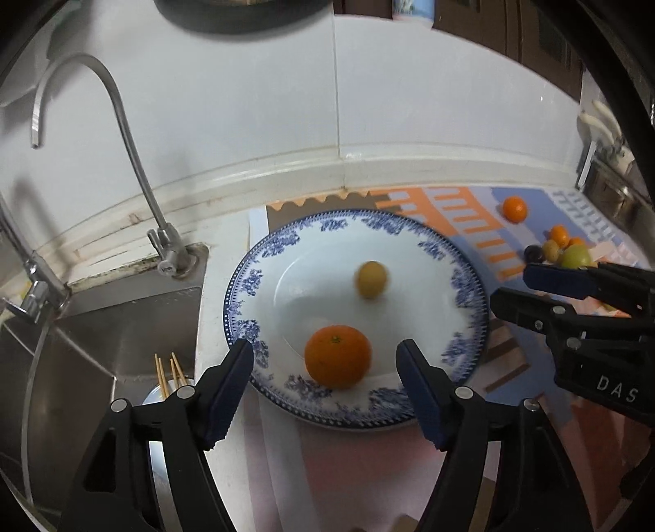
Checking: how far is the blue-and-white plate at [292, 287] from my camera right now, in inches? 8.4
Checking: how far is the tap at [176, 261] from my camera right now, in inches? 9.1
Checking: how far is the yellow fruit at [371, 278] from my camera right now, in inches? 7.5
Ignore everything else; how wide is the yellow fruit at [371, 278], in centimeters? 2.4
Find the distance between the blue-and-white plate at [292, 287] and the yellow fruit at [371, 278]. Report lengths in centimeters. 6.8
